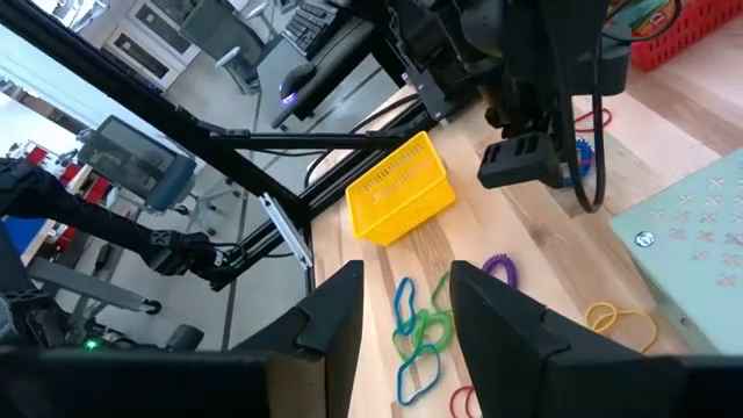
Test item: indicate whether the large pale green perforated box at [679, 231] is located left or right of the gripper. right
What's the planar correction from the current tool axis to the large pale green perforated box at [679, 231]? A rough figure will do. right: 0.16 m, then down: 0.03 m
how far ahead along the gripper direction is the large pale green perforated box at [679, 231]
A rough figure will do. 0.09 m
